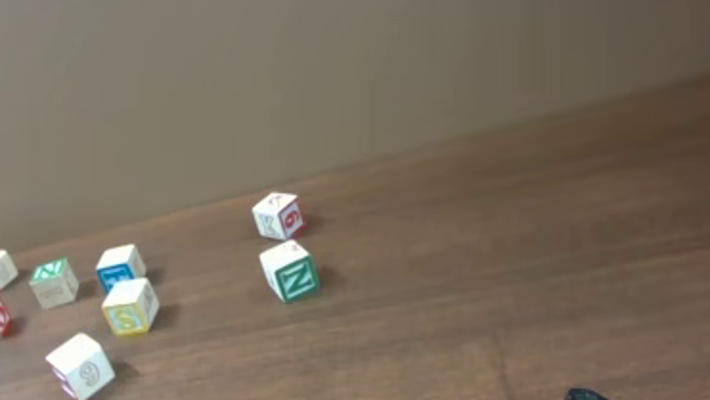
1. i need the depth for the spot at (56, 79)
About 56.9 centimeters.
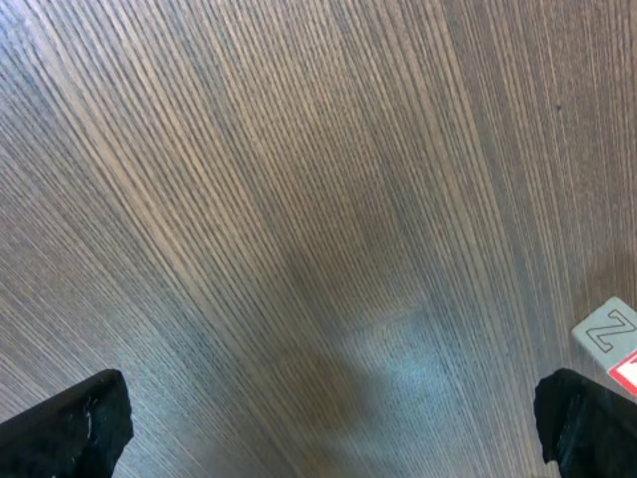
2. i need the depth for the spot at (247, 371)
About 21.4 centimeters.
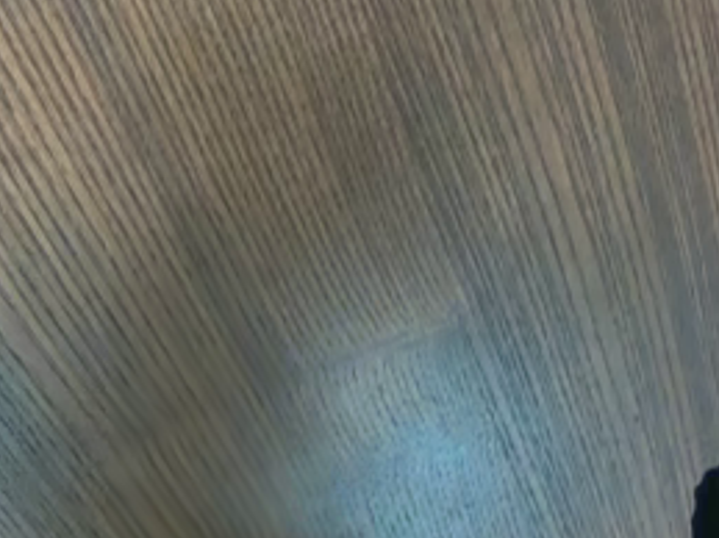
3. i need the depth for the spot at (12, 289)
About 18.7 centimeters.
